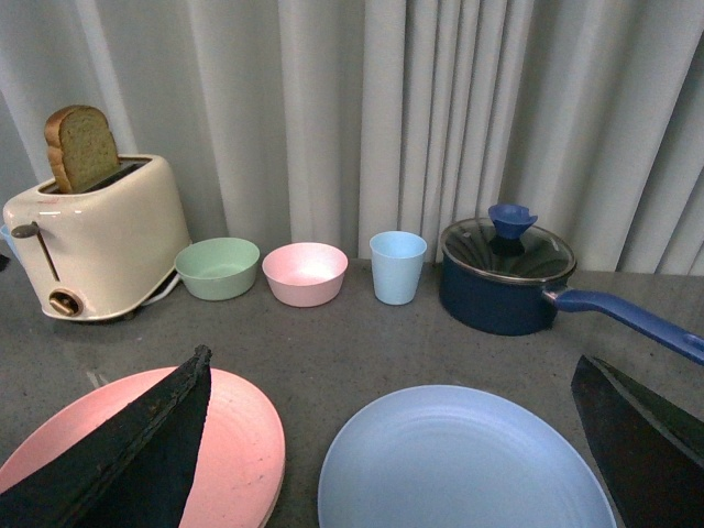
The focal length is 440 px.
(1) Along the approach direction, how far must the gripper still advance to reach the blue plate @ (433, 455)?
[A] 6.6cm [B] 17.7cm [C] 29.1cm [D] 10.8cm
Solution: B
(2) If the end effector should aim straight at the blue plate, what in-plane move is needed?
[A] left: 6.4cm, up: 26.8cm [B] right: 6.4cm, down: 26.8cm [C] left: 6.4cm, down: 26.8cm [D] right: 6.4cm, up: 26.8cm
Solution: B
